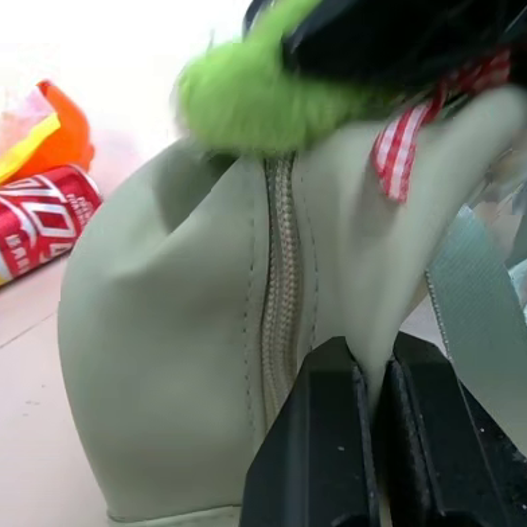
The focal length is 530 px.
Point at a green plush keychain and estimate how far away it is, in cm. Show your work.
Pixel: (244, 100)
Endpoints: (233, 40), (309, 144)
Size in the image = sqrt((309 - 233)^2 + (144 - 40)^2) = 129 px
True size: about 2.5 cm
Depth = focal length * true size / size in the image = 530 * 2.5 / 129 = 10.3 cm
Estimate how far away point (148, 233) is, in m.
0.116
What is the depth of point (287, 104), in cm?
10.1
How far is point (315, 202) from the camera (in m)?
0.102
